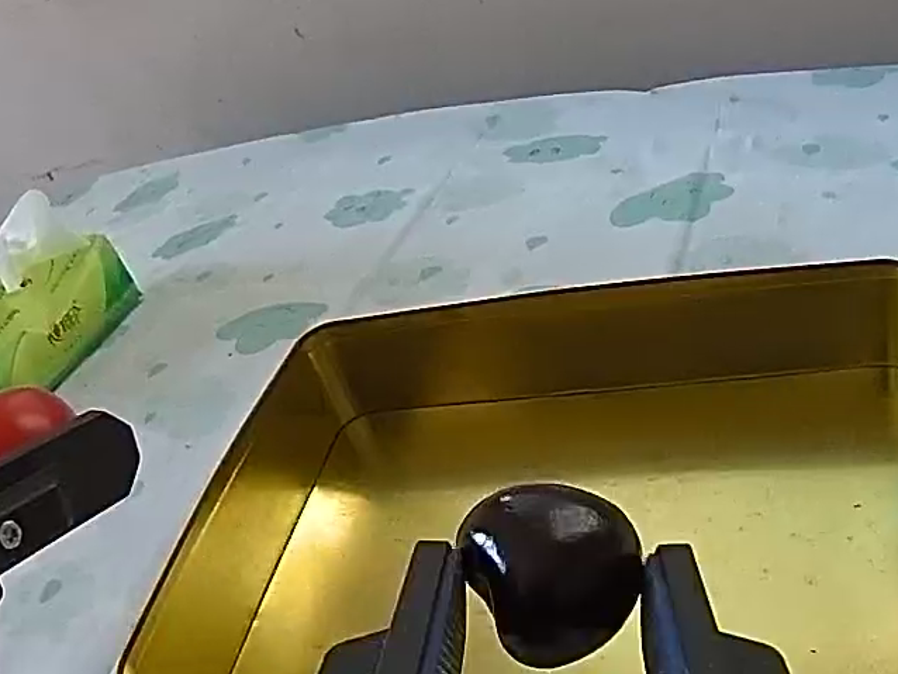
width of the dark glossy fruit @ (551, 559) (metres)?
0.023 m
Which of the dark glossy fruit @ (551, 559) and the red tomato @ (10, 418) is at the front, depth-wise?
the dark glossy fruit
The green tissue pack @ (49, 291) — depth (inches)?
18.3 in
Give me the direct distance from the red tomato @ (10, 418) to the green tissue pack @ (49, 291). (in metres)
0.377 m
